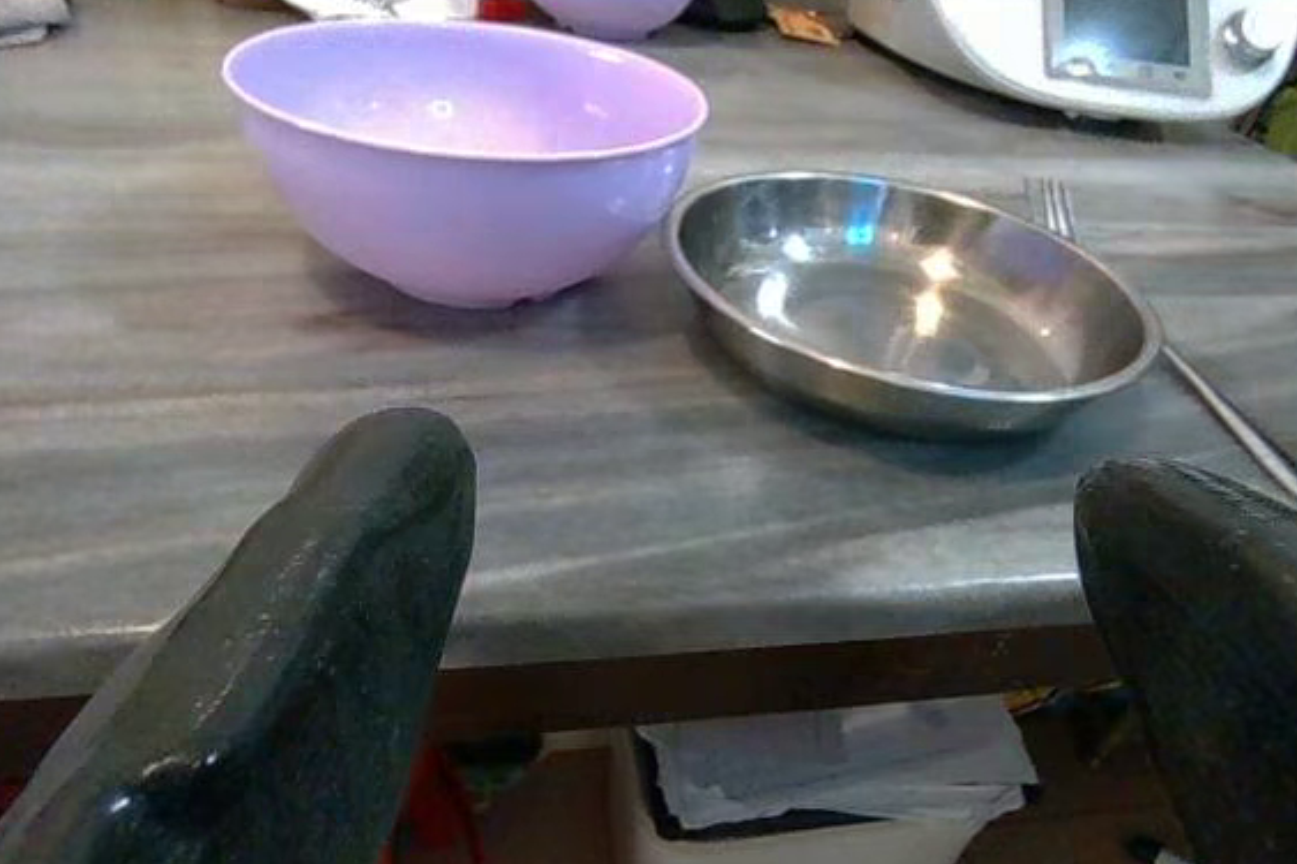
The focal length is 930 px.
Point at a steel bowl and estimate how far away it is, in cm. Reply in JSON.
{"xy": [918, 312], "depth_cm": 33.3}
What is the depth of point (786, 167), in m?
0.460
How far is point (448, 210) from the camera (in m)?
0.246
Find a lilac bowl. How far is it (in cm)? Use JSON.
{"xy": [482, 164], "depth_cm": 23.4}
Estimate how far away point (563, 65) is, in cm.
34.0
